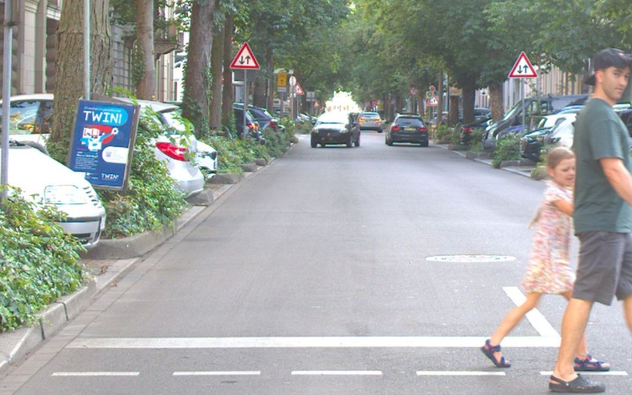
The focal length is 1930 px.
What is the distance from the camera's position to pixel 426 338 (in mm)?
12376

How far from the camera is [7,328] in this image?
11.9 m

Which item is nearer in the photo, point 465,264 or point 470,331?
point 470,331

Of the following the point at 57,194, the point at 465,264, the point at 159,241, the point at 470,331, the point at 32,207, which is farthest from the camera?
the point at 159,241

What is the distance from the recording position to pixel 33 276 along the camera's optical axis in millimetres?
12954

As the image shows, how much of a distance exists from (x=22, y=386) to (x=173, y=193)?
10.4 metres

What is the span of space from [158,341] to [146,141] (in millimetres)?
7368

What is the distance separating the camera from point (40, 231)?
45.8ft

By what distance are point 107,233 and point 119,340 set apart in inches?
172

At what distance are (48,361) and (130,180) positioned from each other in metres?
8.22

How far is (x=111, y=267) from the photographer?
1752 centimetres

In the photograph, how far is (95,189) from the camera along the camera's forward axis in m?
16.6

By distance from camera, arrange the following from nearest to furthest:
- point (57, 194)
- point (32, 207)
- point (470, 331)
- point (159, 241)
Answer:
1. point (470, 331)
2. point (32, 207)
3. point (57, 194)
4. point (159, 241)

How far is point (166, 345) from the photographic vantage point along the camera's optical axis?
39.6 ft

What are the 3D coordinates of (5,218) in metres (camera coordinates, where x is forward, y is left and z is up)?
(13.42, 2.14, -0.14)

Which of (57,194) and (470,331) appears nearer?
(470,331)

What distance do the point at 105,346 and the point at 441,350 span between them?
2110mm

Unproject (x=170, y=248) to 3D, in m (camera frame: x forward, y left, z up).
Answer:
(19.93, 1.49, -0.52)

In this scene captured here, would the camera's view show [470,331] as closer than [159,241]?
Yes

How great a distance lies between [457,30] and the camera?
75736mm

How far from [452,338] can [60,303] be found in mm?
2691

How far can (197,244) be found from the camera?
2061 centimetres

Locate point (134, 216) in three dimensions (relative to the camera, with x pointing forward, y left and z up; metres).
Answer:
(19.18, 1.80, -0.19)
